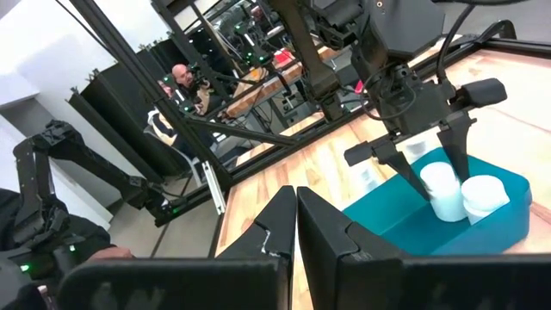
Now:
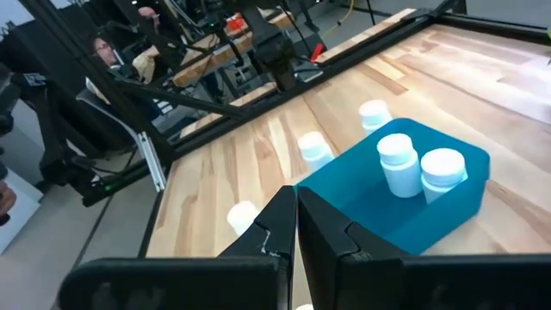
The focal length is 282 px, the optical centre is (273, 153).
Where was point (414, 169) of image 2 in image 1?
[456, 194]
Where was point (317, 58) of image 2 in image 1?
[361, 89]
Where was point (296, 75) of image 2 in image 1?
[342, 106]
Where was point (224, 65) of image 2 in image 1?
[272, 95]
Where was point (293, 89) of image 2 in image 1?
[340, 119]
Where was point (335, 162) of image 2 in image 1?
[381, 187]
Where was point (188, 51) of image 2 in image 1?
[240, 84]
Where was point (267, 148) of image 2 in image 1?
[317, 175]
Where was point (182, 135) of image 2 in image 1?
[237, 163]
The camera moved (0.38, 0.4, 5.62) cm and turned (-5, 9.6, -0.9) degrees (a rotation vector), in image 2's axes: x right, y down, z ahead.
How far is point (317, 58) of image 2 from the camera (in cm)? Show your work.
In image 1: (361, 89)
Lens distortion: small
Without the rotation = (361, 89) rotated by (5, -9.6, 0.9) degrees = (314, 66)
Disparity in y = 66 - 58 = 8 px, too small to triangulate
Estimated depth ≈ 78.4 cm
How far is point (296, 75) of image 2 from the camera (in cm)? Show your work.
In image 1: (342, 106)
Lens distortion: small
Without the rotation = (342, 106) rotated by (5, -9.6, 0.9) degrees = (295, 83)
Disparity in y = 83 - 75 = 8 px, too small to triangulate
Estimated depth ≈ 70.7 cm
